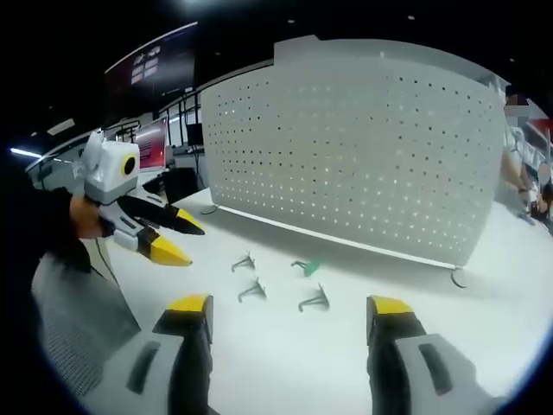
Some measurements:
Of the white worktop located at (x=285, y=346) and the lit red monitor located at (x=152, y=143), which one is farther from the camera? lit red monitor
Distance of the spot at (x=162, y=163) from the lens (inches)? 24.9
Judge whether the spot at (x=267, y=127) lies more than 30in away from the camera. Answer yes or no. no
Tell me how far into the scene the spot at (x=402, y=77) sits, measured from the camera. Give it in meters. 0.189
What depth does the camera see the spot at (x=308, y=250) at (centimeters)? 36.4
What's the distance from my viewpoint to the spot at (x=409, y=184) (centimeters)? 26.0
